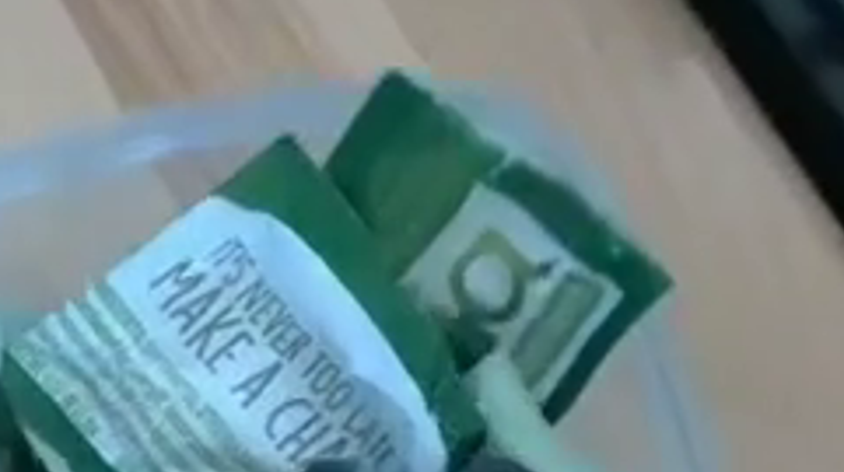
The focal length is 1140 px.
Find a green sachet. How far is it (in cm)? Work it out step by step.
Location: (516, 263)
Endpoints: (348, 131), (611, 345)
Size in pixels = √((611 - 348)² + (345 - 131)²) = 339 px
Actual size ≈ 3.3 cm
Depth = focal length · actual size / size in pixels = 1140 · 3.3 / 339 = 11.1 cm
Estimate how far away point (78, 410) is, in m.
0.107
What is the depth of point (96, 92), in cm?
17.7
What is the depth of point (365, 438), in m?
0.105
